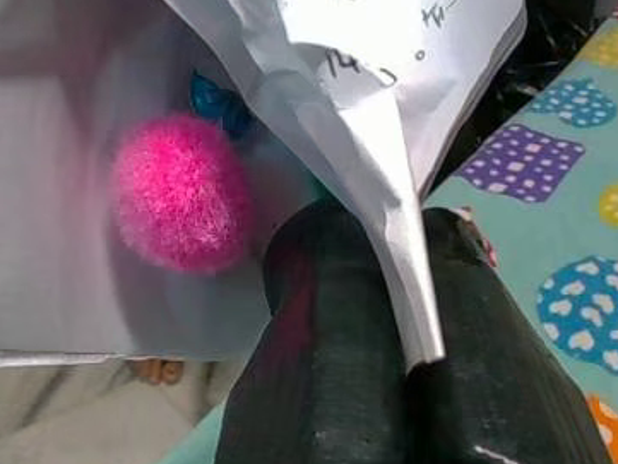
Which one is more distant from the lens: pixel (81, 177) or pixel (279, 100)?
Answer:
pixel (81, 177)
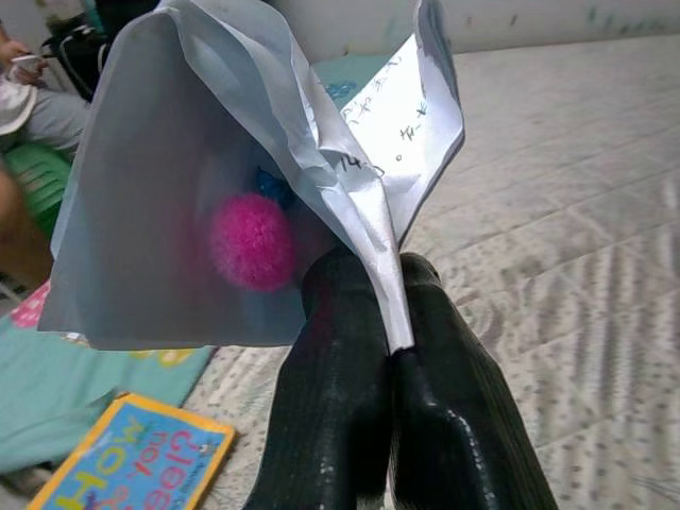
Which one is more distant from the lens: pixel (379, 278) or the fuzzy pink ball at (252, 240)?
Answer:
the fuzzy pink ball at (252, 240)
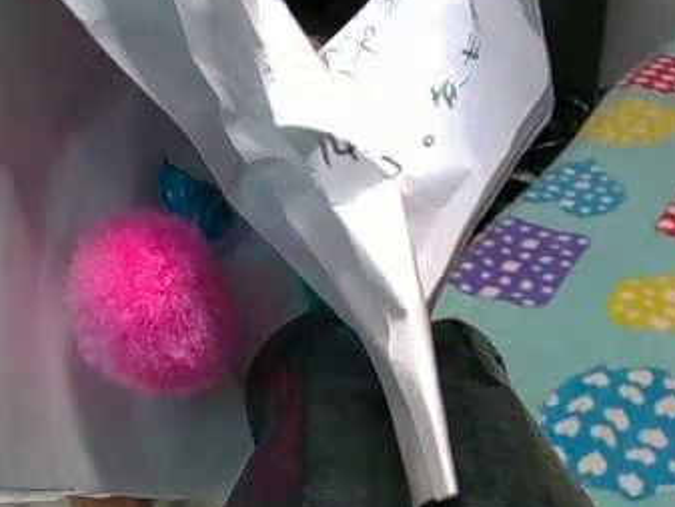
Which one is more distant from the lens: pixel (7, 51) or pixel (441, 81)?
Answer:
pixel (441, 81)
